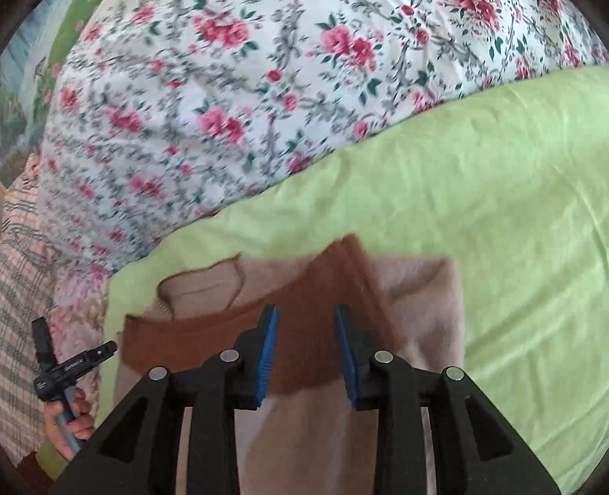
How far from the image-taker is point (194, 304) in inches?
10.40

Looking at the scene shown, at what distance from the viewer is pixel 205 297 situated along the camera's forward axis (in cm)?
25.8

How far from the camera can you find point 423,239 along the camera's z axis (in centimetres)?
15.3

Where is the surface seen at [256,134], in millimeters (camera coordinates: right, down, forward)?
(-51, -119, 233)

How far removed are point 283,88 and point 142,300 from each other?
39.8 cm

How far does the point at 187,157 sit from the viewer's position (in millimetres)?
253

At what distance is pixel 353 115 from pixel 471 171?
0.411 feet

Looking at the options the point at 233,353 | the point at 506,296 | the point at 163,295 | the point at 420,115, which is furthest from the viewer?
the point at 163,295

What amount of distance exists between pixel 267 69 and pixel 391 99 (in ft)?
0.401

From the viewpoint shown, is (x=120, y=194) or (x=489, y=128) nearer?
(x=489, y=128)

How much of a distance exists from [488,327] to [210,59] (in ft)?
1.025

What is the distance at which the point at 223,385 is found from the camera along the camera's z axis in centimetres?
6.3

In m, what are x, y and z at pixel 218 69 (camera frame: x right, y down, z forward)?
(-0.085, -0.176, 0.179)

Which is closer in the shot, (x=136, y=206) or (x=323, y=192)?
(x=323, y=192)

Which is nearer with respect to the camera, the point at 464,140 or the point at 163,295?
the point at 464,140

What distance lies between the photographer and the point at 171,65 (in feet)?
0.540

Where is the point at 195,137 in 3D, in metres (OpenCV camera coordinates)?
(-0.123, -0.124, 0.234)

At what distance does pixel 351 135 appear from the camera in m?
0.225

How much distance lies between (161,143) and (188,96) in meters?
0.071

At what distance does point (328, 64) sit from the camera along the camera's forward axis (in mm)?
178

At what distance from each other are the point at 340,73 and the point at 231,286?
24.1 centimetres

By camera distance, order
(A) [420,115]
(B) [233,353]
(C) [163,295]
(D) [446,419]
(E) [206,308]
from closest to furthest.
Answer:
(D) [446,419] → (B) [233,353] → (A) [420,115] → (E) [206,308] → (C) [163,295]

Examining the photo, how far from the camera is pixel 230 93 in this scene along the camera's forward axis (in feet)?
0.658
